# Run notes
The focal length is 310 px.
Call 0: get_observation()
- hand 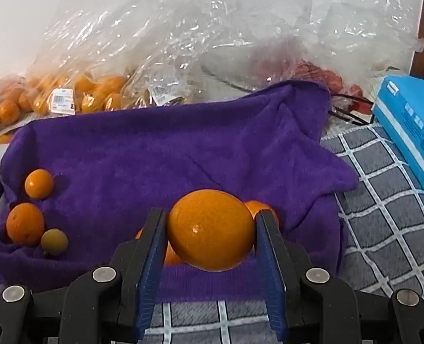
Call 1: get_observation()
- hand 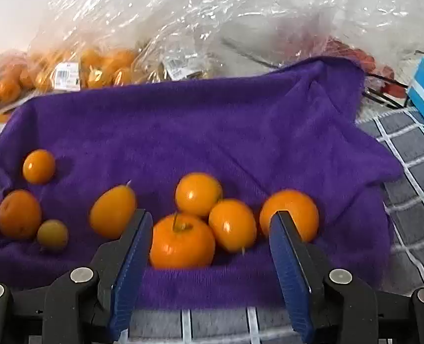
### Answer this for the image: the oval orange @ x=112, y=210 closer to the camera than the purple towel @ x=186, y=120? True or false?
True.

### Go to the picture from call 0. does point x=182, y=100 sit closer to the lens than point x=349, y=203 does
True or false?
False.

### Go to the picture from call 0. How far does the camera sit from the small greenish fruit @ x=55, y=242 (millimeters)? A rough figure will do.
237 mm.

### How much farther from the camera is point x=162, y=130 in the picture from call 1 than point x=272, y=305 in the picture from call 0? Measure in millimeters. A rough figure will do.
217 mm.

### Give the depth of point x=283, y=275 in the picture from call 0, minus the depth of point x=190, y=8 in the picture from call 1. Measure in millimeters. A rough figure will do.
-224 mm.

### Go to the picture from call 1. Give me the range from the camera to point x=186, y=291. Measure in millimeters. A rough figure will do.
171 mm.

